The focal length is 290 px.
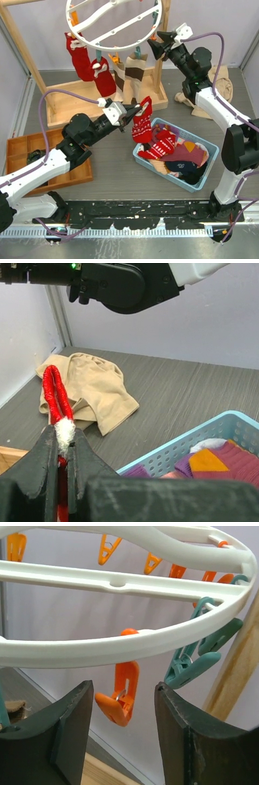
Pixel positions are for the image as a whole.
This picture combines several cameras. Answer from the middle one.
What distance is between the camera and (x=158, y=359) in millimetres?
795

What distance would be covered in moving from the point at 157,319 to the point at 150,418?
0.918 ft

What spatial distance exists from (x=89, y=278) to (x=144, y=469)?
29.6cm

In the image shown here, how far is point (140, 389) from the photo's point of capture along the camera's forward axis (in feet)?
2.312

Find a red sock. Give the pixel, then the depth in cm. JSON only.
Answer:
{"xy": [54, 391], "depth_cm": 14.6}

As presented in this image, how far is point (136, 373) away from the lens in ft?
2.478

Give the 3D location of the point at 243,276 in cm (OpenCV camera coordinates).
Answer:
(21.9, -23.0, 63.7)

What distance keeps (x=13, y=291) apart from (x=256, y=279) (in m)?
0.547

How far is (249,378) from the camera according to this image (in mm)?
692

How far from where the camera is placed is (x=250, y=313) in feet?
2.215

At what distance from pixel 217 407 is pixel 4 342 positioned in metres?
0.527

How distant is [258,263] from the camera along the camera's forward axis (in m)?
0.616

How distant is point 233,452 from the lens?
1.453ft

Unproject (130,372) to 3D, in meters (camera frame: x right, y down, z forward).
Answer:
(0.000, -0.051, 0.762)

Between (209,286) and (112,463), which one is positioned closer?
(112,463)

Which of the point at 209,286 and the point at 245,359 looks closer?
the point at 209,286

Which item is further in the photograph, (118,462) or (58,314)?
(58,314)

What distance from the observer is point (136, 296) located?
24.8cm
